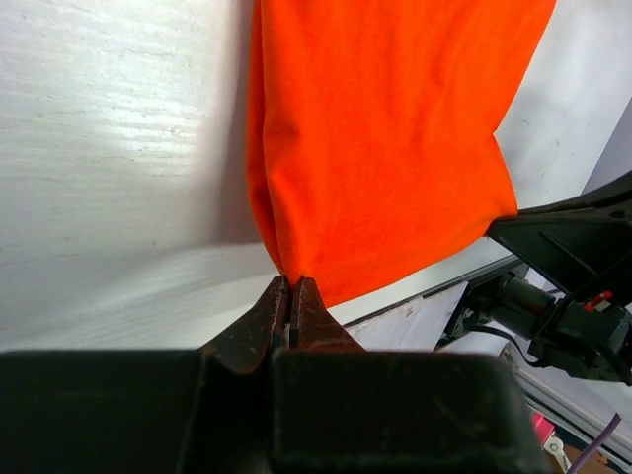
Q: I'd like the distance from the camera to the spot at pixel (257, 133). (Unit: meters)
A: 0.152 m.
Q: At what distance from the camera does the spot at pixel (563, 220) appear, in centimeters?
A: It's 27.1 cm away.
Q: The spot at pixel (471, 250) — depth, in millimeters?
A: 387 mm.
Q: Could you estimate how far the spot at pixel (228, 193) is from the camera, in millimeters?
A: Roughly 161 mm.
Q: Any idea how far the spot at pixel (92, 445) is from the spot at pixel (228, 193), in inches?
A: 5.4 in or so.
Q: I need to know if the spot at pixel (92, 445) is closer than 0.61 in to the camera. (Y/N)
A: N
